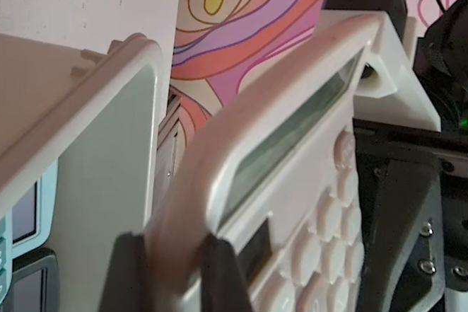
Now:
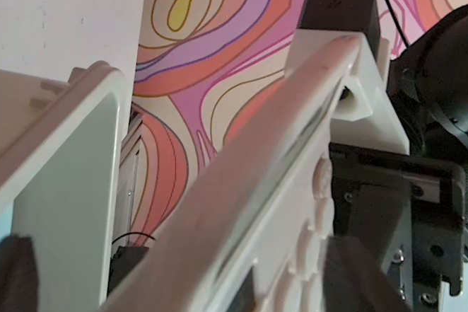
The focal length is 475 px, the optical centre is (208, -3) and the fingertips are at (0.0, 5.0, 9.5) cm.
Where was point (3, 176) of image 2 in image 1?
[45, 136]
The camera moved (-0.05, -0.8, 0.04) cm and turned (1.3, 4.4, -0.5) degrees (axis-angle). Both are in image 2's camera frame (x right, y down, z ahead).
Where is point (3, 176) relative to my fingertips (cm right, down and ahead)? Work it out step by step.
Same point in image 1: (45, 136)
Lens distortion: small, but non-square pixels can throw off triangulation
Depth ≈ 16.2 cm
Right of the camera ≈ -7.0 cm
Down from the camera ≈ 5.7 cm
From the fingertips = (right, down, depth) - fingertips = (-7.0, 5.7, 16.2) - (0.0, 5.0, 9.5) = (-7.0, 0.7, 6.7) cm
Would the fingertips close on that exact spot? no
